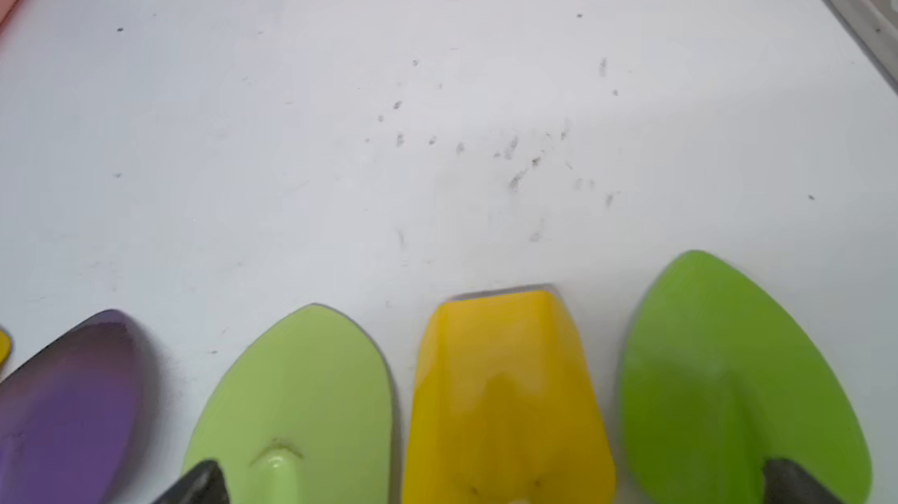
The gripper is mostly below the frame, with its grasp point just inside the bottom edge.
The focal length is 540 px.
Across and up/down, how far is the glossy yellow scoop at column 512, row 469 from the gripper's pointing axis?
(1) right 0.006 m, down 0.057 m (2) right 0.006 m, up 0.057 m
1
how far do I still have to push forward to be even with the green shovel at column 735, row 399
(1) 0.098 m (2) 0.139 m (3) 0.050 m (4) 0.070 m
4
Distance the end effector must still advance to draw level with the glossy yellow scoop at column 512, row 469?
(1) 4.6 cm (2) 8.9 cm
1
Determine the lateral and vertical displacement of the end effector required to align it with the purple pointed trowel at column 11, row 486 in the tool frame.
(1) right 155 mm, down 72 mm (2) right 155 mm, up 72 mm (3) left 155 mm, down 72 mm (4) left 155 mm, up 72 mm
3
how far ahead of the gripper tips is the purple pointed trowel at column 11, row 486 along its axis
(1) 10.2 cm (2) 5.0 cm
2
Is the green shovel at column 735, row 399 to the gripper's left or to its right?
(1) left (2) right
2
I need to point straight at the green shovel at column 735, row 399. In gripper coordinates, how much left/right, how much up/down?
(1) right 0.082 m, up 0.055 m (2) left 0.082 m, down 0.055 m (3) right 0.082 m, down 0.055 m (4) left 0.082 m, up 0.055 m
3
